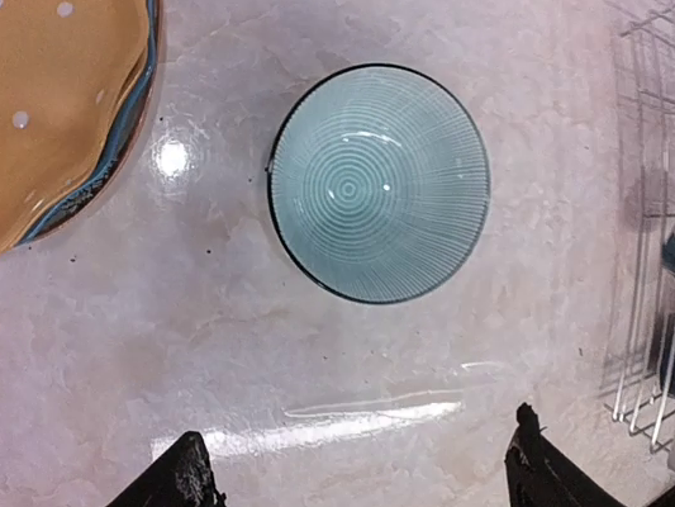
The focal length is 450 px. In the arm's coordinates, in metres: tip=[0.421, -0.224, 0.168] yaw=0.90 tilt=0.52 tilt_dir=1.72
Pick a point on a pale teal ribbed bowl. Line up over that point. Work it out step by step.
Pale teal ribbed bowl: at (379, 183)
Going straight down, the gripper lands at: (250, 303)
Error right in the picture: about 0.078 m
Error up in the picture: about 0.066 m
Picture right, in the arm's axes = (cos(yaw), sin(yaw)) = (cos(0.90), sin(0.90)) = (0.622, 0.783)
Picture up, in the arm's axes = (-sin(yaw), cos(yaw)) = (-0.783, 0.622)
Move = error right * picture right + error up * picture up = 0.078 * (0.622, 0.783) + 0.066 * (-0.783, 0.622) = (-0.003, 0.102) m
Goal = tip + move = (0.421, -0.224) + (-0.003, 0.102) = (0.418, -0.122) m
Distance to move = sqrt((-0.003)^2 + 0.102^2) = 0.102 m
Lined up before moving (within 0.02 m)? 0.102 >= 0.02, so no
